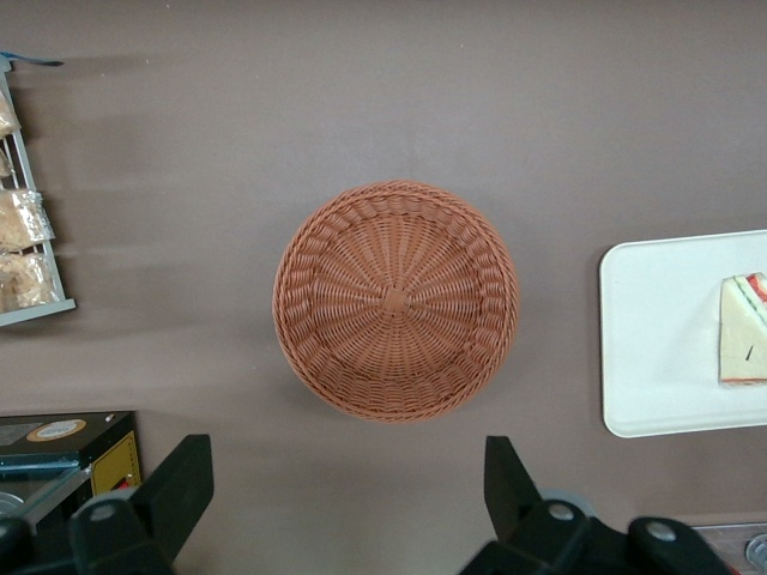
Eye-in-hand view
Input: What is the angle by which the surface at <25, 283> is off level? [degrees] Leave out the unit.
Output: 17
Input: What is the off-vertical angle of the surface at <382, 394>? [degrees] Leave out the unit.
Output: 45
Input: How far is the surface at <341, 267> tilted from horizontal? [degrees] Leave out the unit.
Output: 2
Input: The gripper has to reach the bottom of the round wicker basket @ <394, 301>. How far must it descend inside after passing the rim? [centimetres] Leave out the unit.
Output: 4.4
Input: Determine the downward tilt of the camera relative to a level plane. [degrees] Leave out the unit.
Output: 82
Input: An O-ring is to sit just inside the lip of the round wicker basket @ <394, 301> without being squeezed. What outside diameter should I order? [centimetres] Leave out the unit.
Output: 27.4
